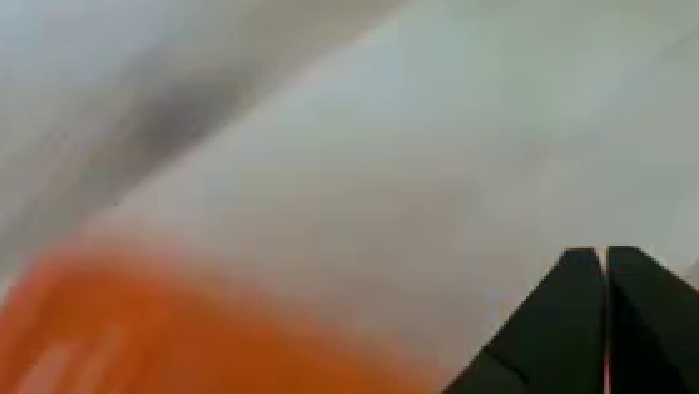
Compute the depth of the point at (382, 13) in camera coordinates.
(1) 10 centimetres
(2) 17 centimetres
(3) 30 centimetres

(2) 17 centimetres

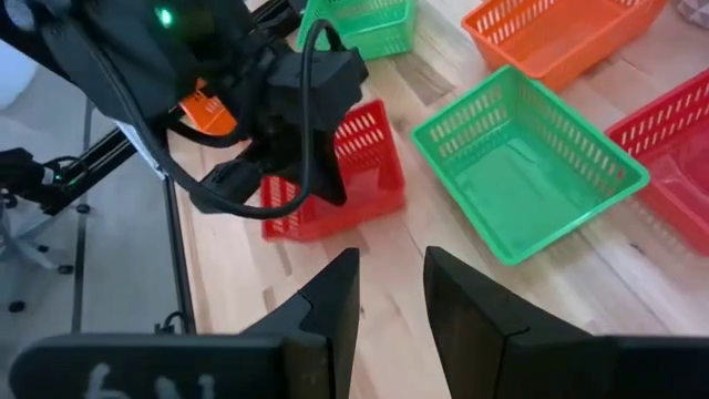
Compute the depth of the point at (466, 152) in camera coordinates.
(1) 37 centimetres
(2) 22 centimetres

(1) 37 centimetres

